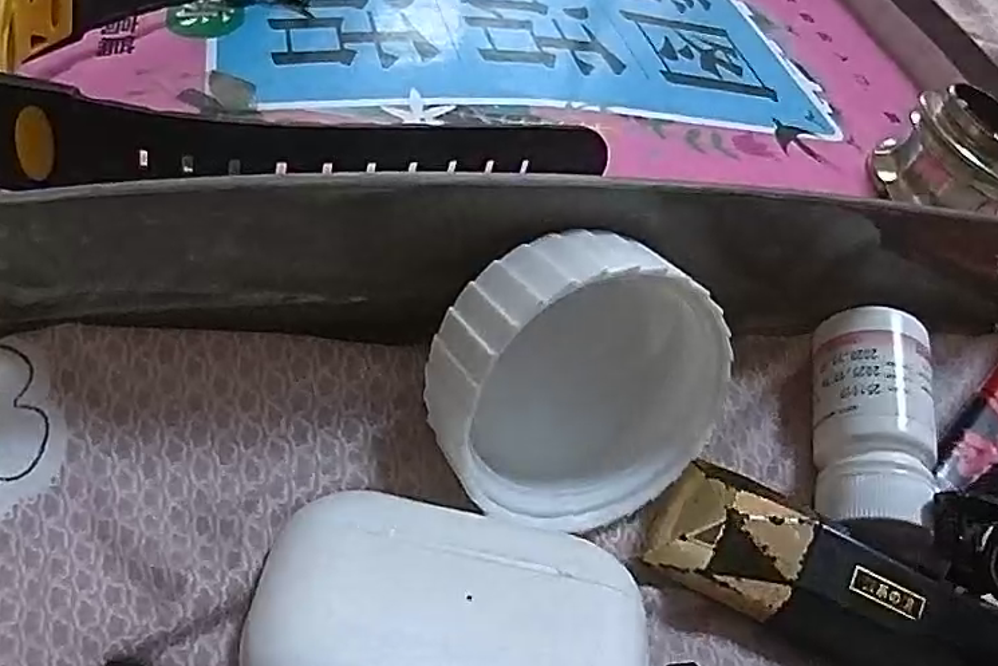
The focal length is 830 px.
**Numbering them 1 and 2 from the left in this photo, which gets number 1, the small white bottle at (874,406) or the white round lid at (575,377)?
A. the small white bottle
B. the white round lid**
B

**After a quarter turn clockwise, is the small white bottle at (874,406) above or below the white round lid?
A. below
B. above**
A

